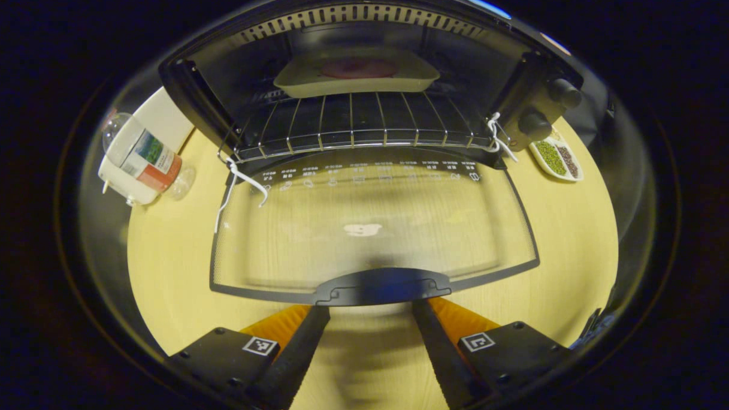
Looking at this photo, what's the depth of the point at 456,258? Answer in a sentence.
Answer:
The distance between the lens and the point at 456,258 is 5.8 inches.
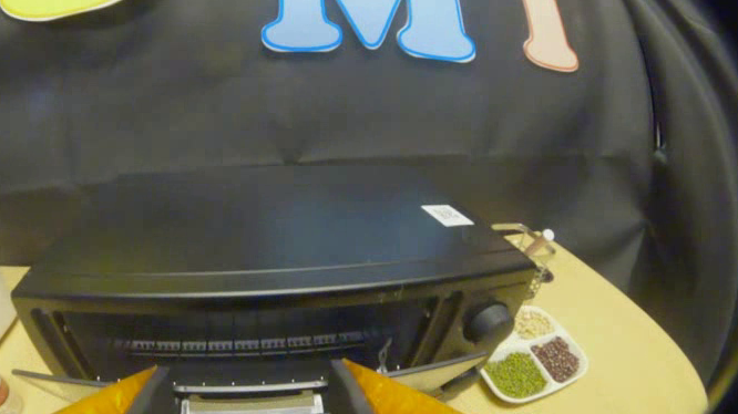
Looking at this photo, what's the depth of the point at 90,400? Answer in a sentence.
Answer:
The distance between the lens and the point at 90,400 is 3.1 inches.
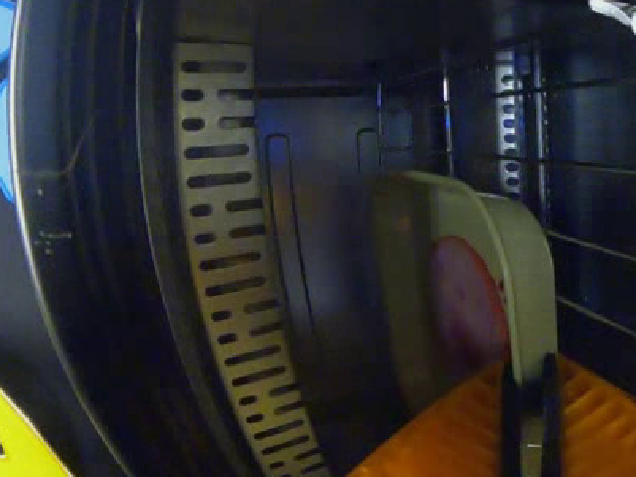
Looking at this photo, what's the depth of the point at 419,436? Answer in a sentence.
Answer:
The distance between the lens and the point at 419,436 is 4.3 inches.
